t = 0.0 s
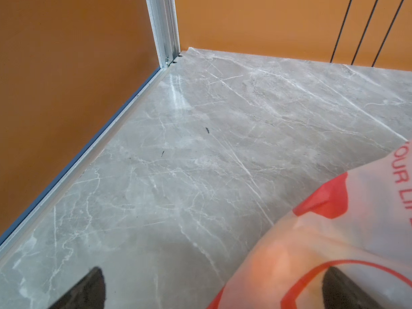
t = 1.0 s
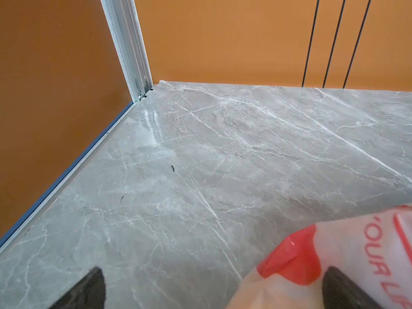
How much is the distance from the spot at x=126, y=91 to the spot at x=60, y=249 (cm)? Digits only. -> 33.4
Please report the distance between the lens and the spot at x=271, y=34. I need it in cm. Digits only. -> 38.9
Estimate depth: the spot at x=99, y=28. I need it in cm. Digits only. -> 39.5
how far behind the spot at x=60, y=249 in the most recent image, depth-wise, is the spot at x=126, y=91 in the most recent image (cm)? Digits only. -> 26.0
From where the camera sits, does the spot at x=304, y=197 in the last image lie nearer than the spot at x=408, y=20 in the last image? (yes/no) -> yes
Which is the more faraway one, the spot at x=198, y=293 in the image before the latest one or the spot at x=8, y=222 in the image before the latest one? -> spot at x=8, y=222 in the image before the latest one
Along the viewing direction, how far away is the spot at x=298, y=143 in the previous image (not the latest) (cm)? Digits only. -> 27.4
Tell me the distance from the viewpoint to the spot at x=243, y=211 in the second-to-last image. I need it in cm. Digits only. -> 22.0
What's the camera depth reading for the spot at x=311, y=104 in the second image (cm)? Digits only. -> 35.6
